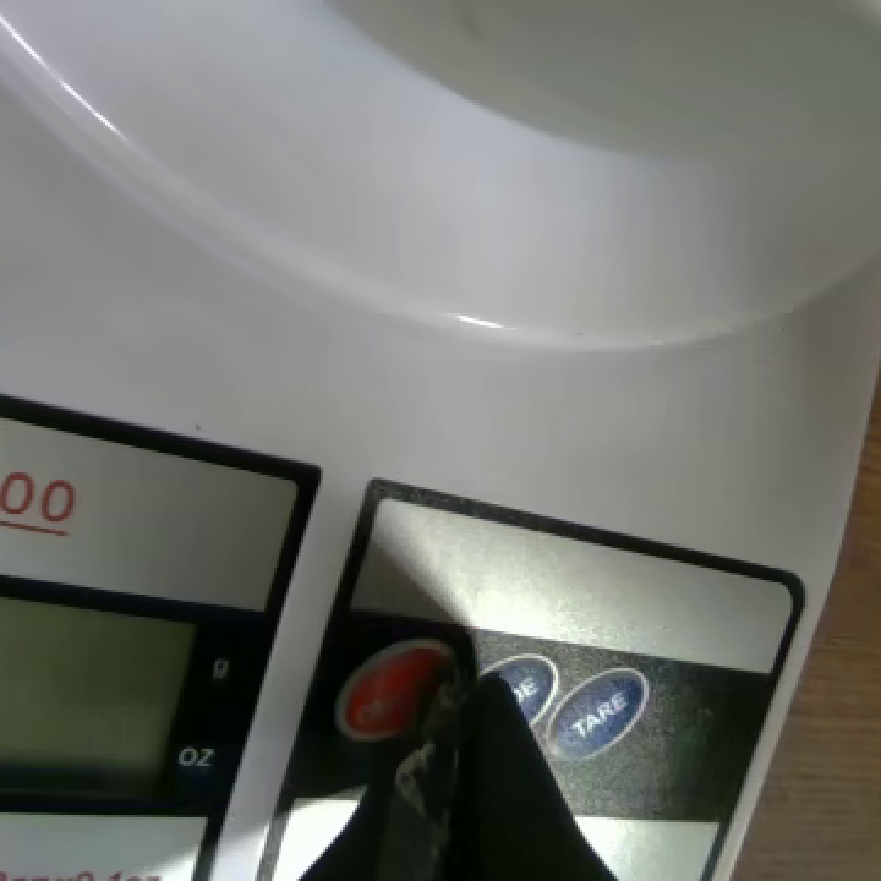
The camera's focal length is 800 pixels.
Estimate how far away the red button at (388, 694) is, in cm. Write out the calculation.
Physical span ≈ 1.5 cm
Endpoints: (354, 741), (431, 639)
Span in pixels = √((431 - 354)² + (741 - 639)²) = 128 px
Depth = focal length · physical span / span in pixels = 800 · 1.5 / 128 = 9.4 cm
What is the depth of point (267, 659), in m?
0.089
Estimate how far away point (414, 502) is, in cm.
9.3
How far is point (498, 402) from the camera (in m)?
0.096
